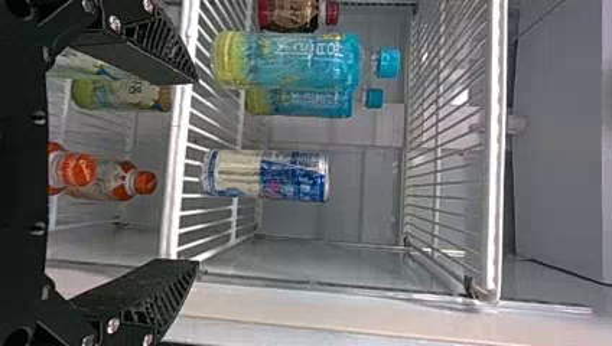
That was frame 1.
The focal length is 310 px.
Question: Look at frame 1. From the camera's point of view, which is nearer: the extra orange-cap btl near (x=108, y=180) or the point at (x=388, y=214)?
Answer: I'd say the extra orange-cap btl near (x=108, y=180).

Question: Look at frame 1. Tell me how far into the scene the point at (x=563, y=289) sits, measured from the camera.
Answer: 35.8 centimeters, roughly.

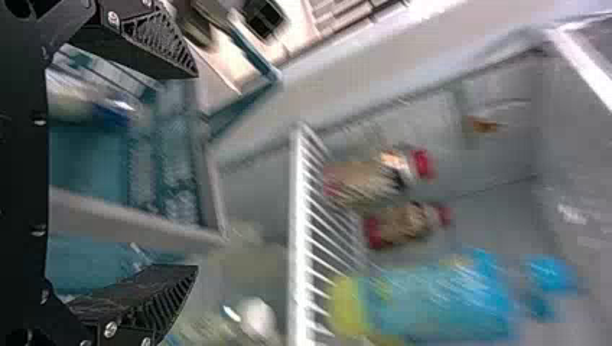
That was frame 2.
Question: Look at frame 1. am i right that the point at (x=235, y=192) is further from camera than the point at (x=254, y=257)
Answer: no

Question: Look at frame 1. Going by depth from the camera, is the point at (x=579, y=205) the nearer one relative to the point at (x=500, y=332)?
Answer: no

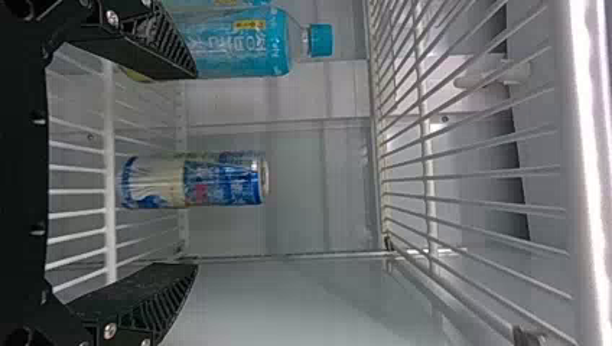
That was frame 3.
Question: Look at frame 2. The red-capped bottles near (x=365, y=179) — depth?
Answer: 36.1 centimeters, roughly.

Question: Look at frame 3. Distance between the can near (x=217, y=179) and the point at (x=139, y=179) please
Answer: roughly 7.0 centimeters

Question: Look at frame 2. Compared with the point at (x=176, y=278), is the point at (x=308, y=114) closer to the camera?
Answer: no

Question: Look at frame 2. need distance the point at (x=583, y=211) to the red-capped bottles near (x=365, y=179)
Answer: It comes to 26.8 centimeters.

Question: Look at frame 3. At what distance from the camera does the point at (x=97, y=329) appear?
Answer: 9.7 centimeters or so.

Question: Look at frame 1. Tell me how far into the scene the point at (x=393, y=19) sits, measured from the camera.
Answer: 62.5 centimeters, roughly.

